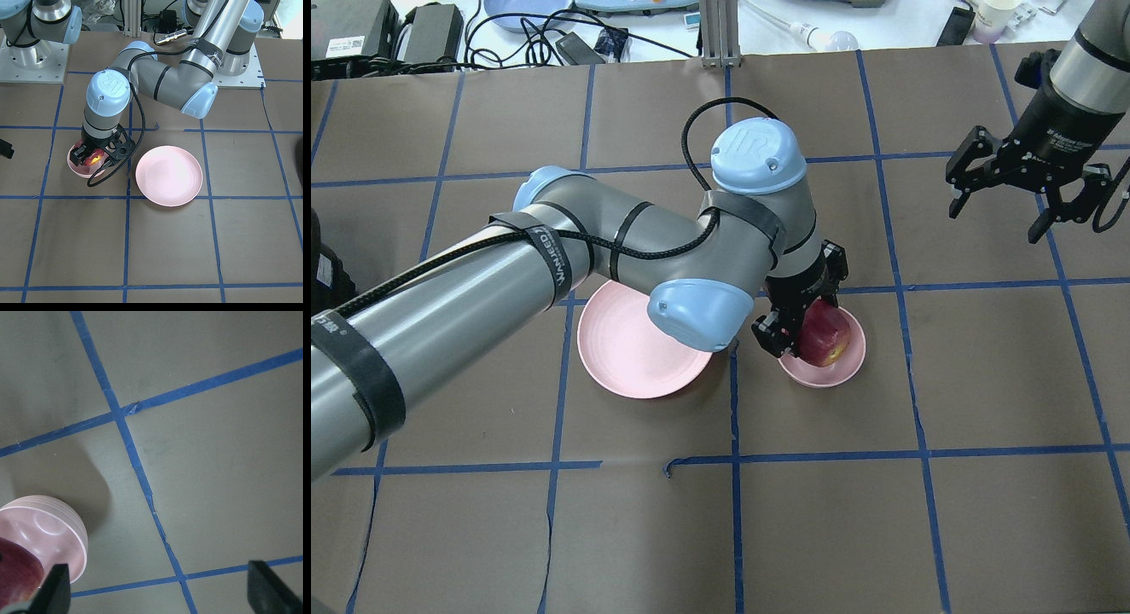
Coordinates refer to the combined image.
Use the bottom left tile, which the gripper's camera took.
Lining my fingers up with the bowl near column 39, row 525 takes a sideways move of 14 cm left.
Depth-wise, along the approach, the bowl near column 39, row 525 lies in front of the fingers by 21 cm.
